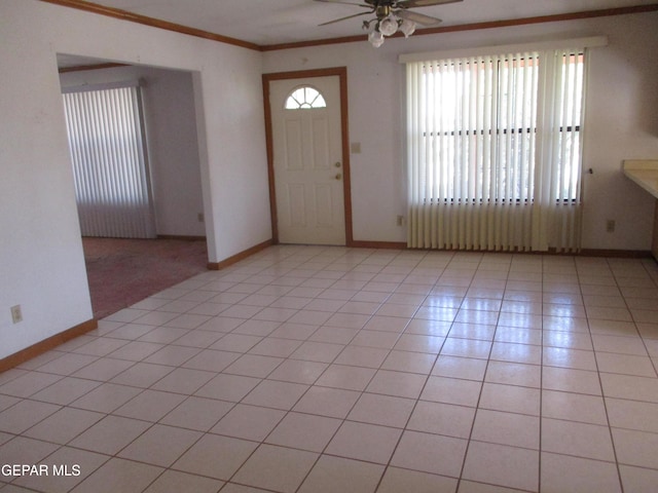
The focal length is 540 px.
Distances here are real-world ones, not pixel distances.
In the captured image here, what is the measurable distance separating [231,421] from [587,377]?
77.8 inches

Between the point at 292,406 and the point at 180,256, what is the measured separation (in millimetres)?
4154

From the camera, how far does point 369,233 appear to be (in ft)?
21.6

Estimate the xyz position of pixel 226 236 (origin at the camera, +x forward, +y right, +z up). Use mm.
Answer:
(5984, -1135, 108)

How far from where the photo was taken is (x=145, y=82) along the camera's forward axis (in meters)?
7.35

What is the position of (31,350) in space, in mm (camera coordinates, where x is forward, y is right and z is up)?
(3639, -2008, -704)

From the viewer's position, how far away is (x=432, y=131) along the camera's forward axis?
594 centimetres

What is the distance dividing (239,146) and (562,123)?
348cm

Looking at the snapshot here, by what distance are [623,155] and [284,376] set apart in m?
4.22

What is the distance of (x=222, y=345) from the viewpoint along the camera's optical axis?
3.75 m

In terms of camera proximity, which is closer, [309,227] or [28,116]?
[28,116]

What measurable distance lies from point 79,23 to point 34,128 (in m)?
0.94

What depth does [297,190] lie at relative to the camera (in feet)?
22.4

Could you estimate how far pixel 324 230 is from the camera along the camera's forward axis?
680 cm

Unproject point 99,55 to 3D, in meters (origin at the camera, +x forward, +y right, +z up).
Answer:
(4.19, -1.78, 1.48)

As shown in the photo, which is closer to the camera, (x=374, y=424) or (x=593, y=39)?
(x=374, y=424)

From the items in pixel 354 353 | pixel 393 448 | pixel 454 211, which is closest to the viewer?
pixel 393 448

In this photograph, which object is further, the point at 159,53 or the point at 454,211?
the point at 454,211

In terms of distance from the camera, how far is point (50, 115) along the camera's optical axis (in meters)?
3.77

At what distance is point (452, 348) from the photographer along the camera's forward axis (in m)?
3.53

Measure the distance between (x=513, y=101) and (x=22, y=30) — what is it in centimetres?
442

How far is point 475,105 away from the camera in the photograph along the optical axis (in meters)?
5.72

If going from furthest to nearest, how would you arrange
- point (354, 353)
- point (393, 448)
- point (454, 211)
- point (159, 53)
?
point (454, 211) → point (159, 53) → point (354, 353) → point (393, 448)
